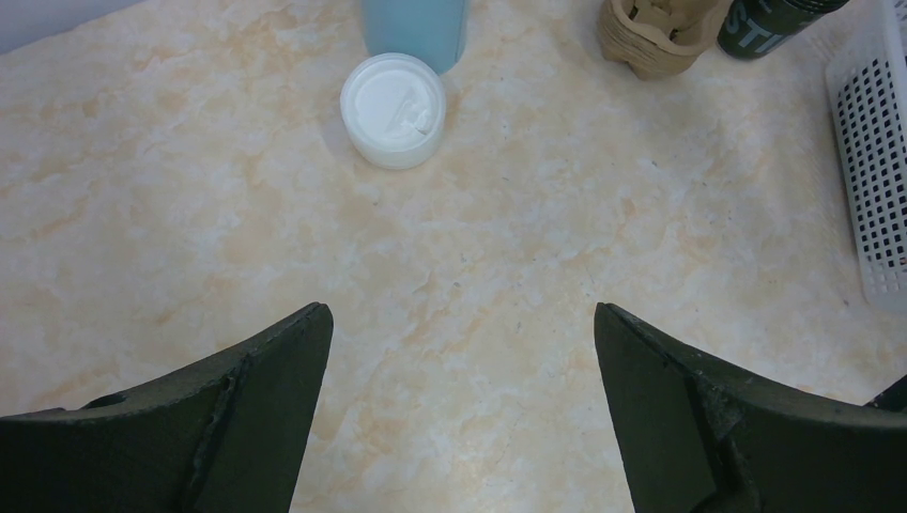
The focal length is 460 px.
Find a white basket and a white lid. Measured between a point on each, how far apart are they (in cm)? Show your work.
White basket: pixel (867, 70), depth ≈ 44.2 cm
White lid: pixel (391, 96), depth ≈ 41.7 cm
Offset in the image plane ≈ 45.7 cm
Depth offset = 44.2 - 41.7 = 2.5 cm
Straight-line distance = √(offset in the image plane² + depth offset²) = √(45.7² + 2.5²) = 45.8 cm
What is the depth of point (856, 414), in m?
0.066
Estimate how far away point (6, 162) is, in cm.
42.2
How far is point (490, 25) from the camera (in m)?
0.495
